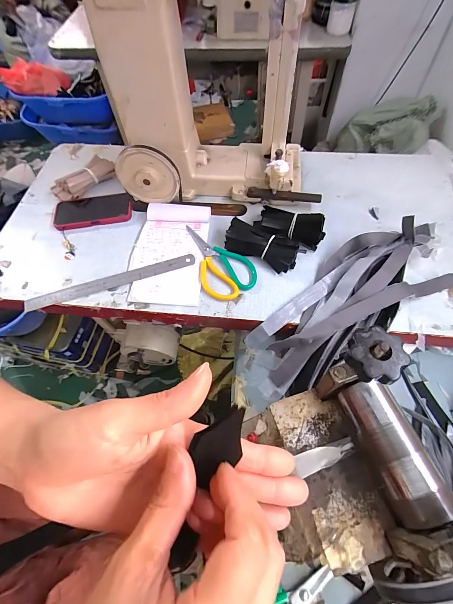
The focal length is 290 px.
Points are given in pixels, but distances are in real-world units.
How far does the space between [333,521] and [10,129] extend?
2.902 metres

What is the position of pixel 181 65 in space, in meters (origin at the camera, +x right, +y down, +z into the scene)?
(-0.082, -0.426, 0.529)

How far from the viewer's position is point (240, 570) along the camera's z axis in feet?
0.383

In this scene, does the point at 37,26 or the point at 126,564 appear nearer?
the point at 126,564

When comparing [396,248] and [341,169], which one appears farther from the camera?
[341,169]

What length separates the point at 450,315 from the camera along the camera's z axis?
515 millimetres

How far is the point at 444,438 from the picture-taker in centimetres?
45.6

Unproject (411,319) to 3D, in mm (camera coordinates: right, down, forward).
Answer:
(322, 30, 512)

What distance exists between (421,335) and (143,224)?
0.572m

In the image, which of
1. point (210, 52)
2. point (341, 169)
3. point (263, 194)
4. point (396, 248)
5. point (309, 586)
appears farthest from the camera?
point (210, 52)

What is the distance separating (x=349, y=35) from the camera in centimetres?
124.3

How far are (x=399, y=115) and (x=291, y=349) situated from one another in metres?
1.245

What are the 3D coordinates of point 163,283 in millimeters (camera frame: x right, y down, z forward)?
(-119, -35, 559)

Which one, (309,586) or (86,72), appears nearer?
(309,586)

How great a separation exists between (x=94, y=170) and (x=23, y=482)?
0.692 m

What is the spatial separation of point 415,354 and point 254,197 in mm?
451

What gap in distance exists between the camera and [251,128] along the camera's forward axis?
2.383 meters

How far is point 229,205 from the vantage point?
676mm

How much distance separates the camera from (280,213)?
1.908 feet

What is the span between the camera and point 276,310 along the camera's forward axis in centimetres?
52.0

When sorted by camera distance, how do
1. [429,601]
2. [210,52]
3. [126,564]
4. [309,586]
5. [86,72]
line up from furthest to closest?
[86,72], [210,52], [309,586], [429,601], [126,564]

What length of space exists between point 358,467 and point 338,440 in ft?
0.092

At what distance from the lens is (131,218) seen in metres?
0.650
